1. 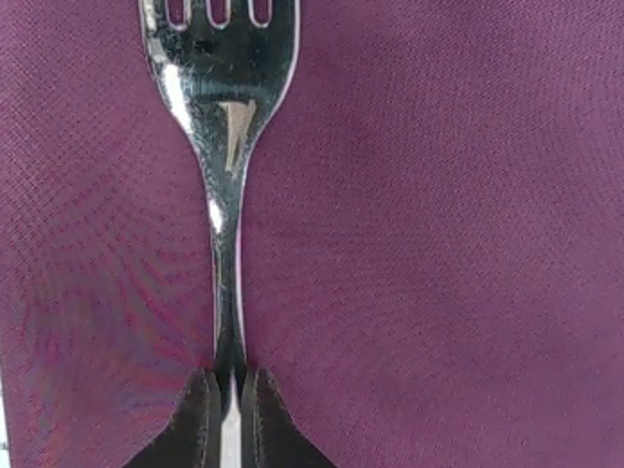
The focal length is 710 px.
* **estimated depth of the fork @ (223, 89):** 12.0 cm
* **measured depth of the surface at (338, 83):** 12.6 cm
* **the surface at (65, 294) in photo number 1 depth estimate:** 13.5 cm
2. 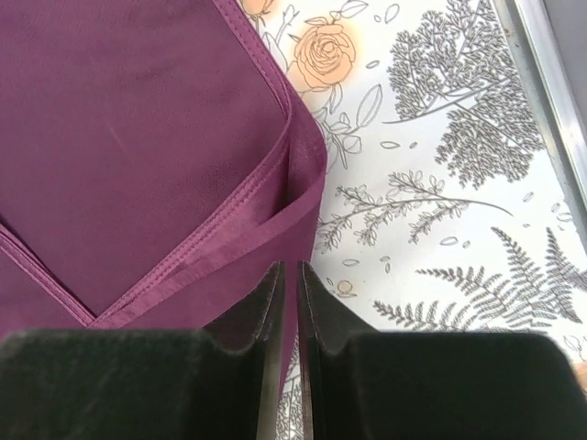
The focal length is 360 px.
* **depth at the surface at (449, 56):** 16.1 cm
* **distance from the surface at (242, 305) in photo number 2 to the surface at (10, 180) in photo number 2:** 15.6 cm
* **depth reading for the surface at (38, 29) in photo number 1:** 11.7 cm
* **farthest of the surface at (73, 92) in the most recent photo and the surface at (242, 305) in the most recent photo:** the surface at (73, 92) in the most recent photo
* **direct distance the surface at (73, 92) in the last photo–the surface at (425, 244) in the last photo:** 18.5 cm
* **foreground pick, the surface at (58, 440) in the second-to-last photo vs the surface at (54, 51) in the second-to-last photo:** the surface at (54, 51) in the second-to-last photo
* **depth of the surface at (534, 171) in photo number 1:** 13.5 cm
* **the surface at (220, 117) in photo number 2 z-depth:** 16.6 cm
